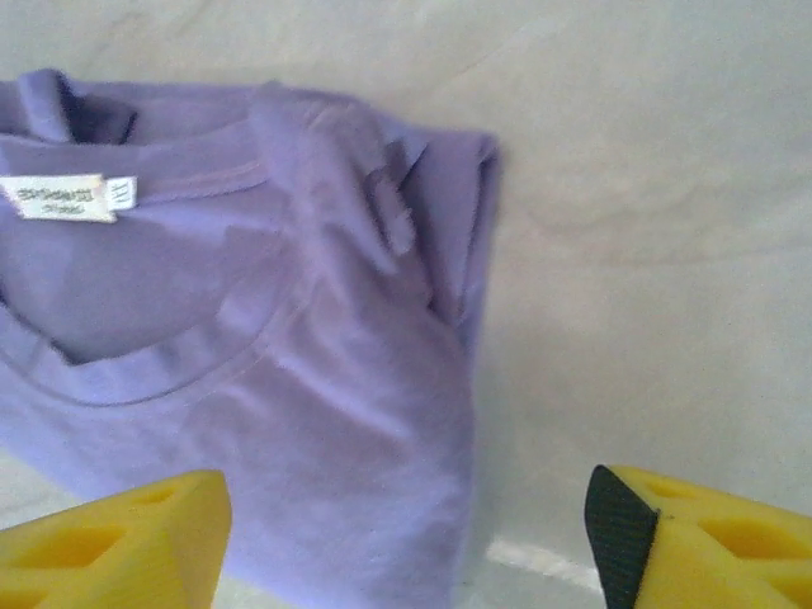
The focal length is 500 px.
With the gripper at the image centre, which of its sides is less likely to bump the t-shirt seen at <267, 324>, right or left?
right

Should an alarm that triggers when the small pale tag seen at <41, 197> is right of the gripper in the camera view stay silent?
yes

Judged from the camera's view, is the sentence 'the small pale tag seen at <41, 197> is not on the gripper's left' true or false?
false

